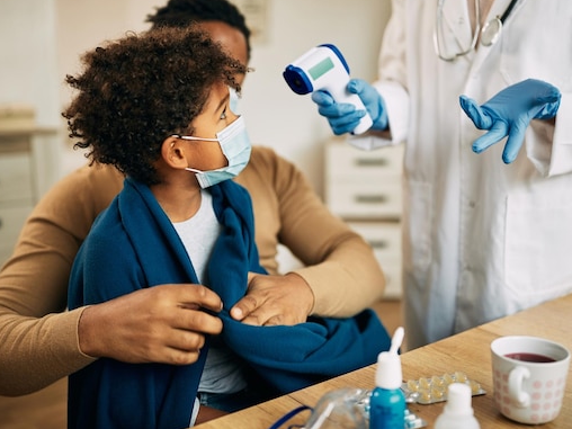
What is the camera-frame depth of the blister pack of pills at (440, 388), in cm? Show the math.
Edge pixels: (405, 395), (479, 383)
Actual size across the view: about 10.2 cm
Apparent size = sqrt((479 - 405)^2 + (395 - 383)^2) = 75 px
Focal length: about 670 px
Depth = focal length * actual size / apparent size = 670 * 10.2 / 75 = 91.1 cm
